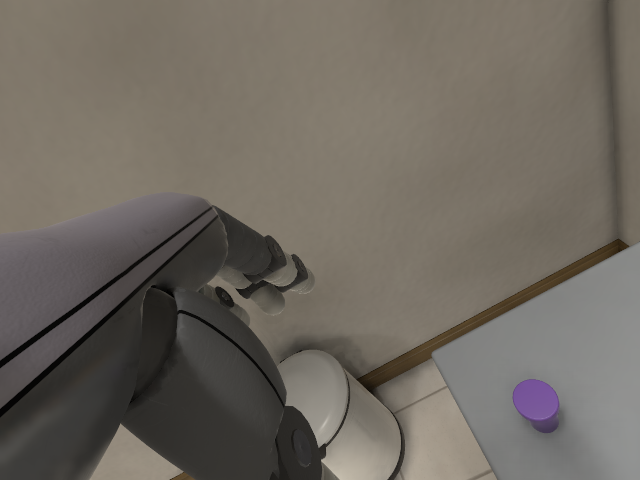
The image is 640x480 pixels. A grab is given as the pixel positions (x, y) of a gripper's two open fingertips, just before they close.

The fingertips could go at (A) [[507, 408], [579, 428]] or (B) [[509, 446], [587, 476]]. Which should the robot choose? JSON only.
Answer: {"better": "A", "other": "slips"}

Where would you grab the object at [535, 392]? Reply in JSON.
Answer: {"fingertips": [[504, 423], [582, 407]]}

